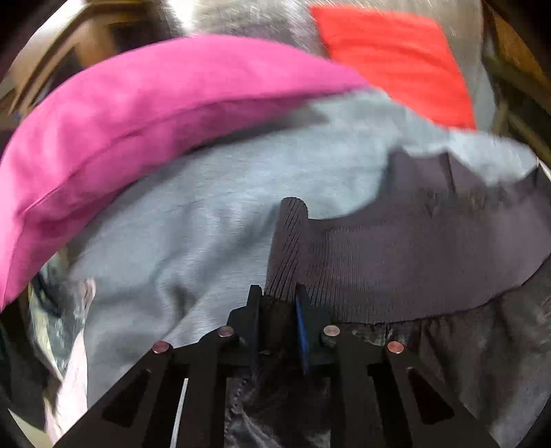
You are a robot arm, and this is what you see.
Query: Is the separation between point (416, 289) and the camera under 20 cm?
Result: Yes.
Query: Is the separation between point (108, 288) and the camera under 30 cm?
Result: Yes.
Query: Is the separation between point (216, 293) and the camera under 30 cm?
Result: Yes.
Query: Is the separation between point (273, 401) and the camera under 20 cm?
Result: Yes.
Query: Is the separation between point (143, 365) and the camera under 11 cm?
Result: Yes.
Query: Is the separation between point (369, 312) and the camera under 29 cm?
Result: Yes.
